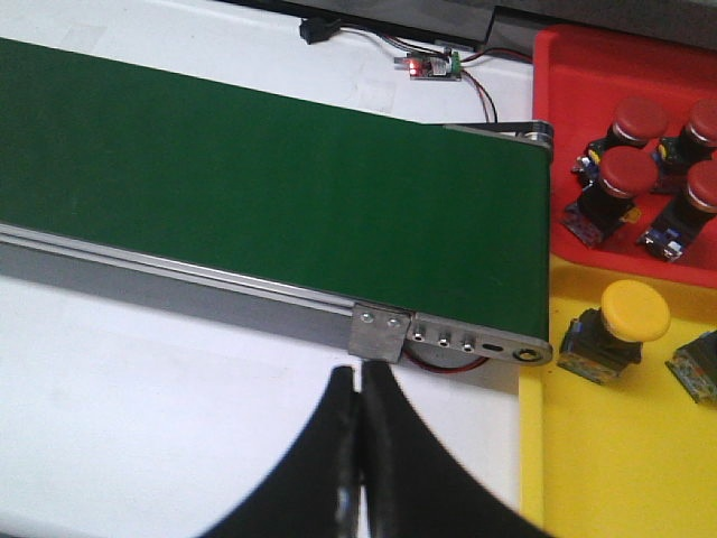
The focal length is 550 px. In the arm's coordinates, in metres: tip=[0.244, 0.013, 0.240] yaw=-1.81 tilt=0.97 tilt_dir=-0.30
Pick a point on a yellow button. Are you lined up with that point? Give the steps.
Yellow button: at (635, 313)
Going straight down, the gripper lands: below the image
Offset right in the image ≈ 0.164 m
Offset up in the image ≈ 0.109 m
Image right, in the arm's axes = (cos(yaw), sin(yaw)) = (cos(-1.81), sin(-1.81)) = (-0.237, -0.972)
Image up, in the arm's axes = (-sin(yaw), cos(yaw)) = (0.972, -0.237)
Move = offset right × image right + offset up × image up = 0.164 × (-0.237, -0.972) + 0.109 × (0.972, -0.237) = (0.067, -0.185) m
Target = tip + move = (0.244, 0.013) + (0.067, -0.185) = (0.311, -0.172) m
Distance to move = √(0.067² + (-0.185)²) = 0.197 m
Lined up (within 0.02 m)? 0.197 ≥ 0.02, so no
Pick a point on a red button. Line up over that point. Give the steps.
Red button: at (641, 118)
Going straight down, the gripper lands: below the image
Offset right in the image ≈ 0.211 m
Offset up in the image ≈ 0.261 m
Image right, in the arm's axes = (cos(yaw), sin(yaw)) = (cos(-1.81), sin(-1.81)) = (-0.237, -0.972)
Image up, in the arm's axes = (-sin(yaw), cos(yaw)) = (0.972, -0.237)
Move = offset right × image right + offset up × image up = 0.211 × (-0.237, -0.972) + 0.261 × (0.972, -0.237) = (0.204, -0.267) m
Target = tip + move = (0.244, 0.013) + (0.204, -0.267) = (0.448, -0.254) m
Distance to move = √(0.204² + (-0.267)²) = 0.336 m
Lined up before moving (within 0.02 m)? 0.336 ≥ 0.02, so no
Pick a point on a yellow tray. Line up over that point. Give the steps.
Yellow tray: at (618, 456)
Going straight down, the gripper lands: below the image
Offset right in the image ≈ 0.174 m
Offset up in the image ≈ 0.052 m
Image right, in the arm's axes = (cos(yaw), sin(yaw)) = (cos(-1.81), sin(-1.81)) = (-0.237, -0.972)
Image up, in the arm's axes = (-sin(yaw), cos(yaw)) = (0.972, -0.237)
Move = offset right × image right + offset up × image up = 0.174 × (-0.237, -0.972) + 0.052 × (0.972, -0.237) = (0.009, -0.181) m
Target = tip + move = (0.244, 0.013) + (0.009, -0.181) = (0.253, -0.168) m
Distance to move = √(0.009² + (-0.181)²) = 0.181 m
Lined up before moving (within 0.02 m)? 0.181 ≥ 0.02, so no
